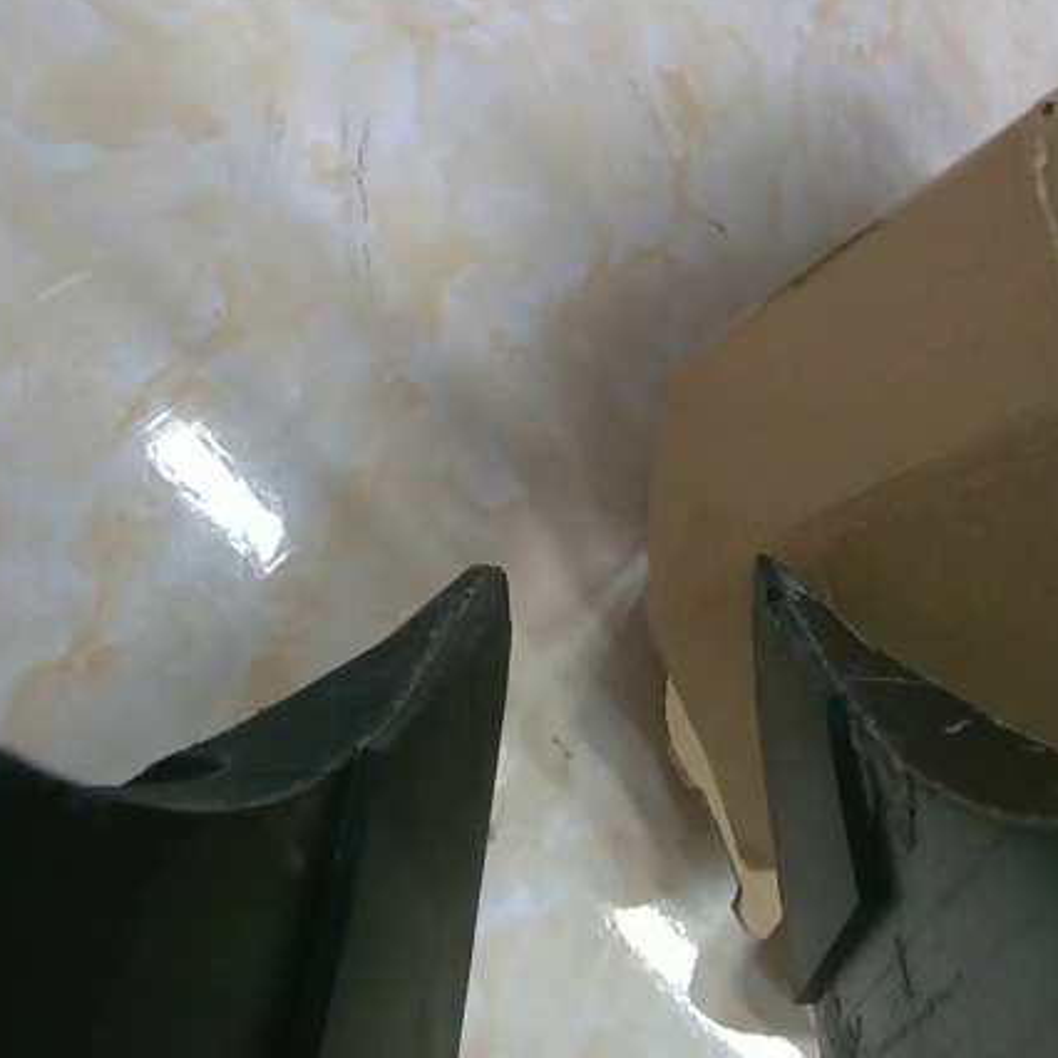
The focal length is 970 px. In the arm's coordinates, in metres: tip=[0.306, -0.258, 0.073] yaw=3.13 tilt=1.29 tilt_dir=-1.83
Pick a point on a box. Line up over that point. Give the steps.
Box: pixel (982, 363)
Going straight down, the gripper lands at: (437, 633)
Offset right in the picture ≈ 0.019 m
Offset up in the picture ≈ 0.025 m
Picture right, in the arm's axes = (cos(yaw), sin(yaw)) = (cos(3.13), sin(3.13)) = (-1.000, 0.012)
Picture up, in the arm's axes = (-sin(yaw), cos(yaw)) = (-0.012, -1.000)
Move = offset right × picture right + offset up × picture up = 0.019 × (-1.000, 0.012) + 0.025 × (-0.012, -1.000) = (-0.019, -0.025) m
Target = tip + move = (0.306, -0.258) + (-0.019, -0.025) = (0.287, -0.283) m
Distance to move = √((-0.019)² + (-0.025)²) = 0.031 m
Lined up before moving (within 0.02 m)? 0.031 ≥ 0.02, so no
